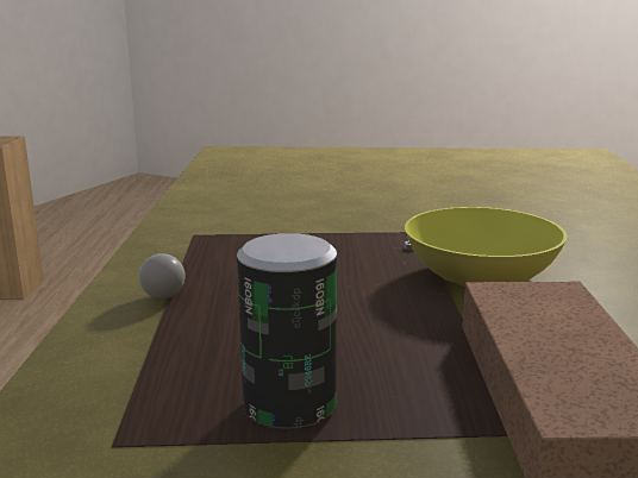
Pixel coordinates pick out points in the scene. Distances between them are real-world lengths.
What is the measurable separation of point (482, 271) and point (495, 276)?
0.047 ft

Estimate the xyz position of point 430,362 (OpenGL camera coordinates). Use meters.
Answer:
(0.089, -0.099, -0.615)

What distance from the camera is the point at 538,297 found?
62.5cm

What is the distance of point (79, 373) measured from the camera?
23.75 inches

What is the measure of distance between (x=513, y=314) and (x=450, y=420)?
0.357 feet

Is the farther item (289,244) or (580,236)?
(580,236)

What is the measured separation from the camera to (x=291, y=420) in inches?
20.34

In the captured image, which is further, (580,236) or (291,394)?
(580,236)

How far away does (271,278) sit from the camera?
485 mm

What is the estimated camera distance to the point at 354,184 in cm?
114.4

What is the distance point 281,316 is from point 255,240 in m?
0.06

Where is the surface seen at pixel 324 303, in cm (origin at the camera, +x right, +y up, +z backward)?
(0.3, -4.2, -50.1)

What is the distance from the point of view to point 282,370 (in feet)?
1.66

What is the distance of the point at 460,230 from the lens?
2.771ft

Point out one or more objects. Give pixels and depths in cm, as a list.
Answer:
- bowl (485, 240): 84.0 cm
- box (582, 397): 47.6 cm
- ball (162, 276): 71.6 cm
- can (288, 329): 49.5 cm

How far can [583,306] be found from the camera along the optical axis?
60.9 cm

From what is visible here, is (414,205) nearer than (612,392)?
No

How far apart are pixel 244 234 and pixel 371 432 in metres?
0.44
